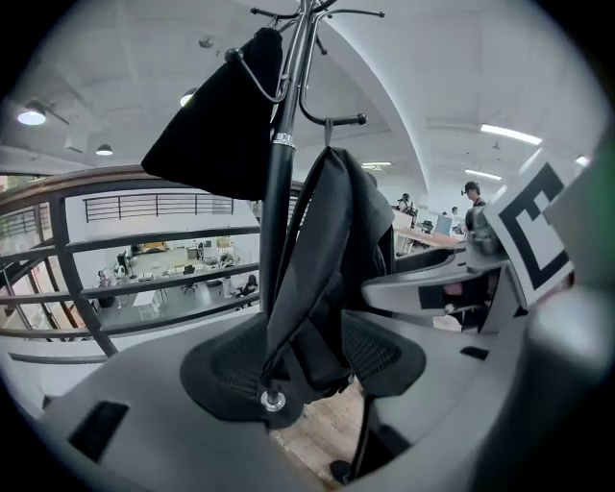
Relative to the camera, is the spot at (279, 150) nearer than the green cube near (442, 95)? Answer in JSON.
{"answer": null}

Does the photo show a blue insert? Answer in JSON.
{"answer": false}

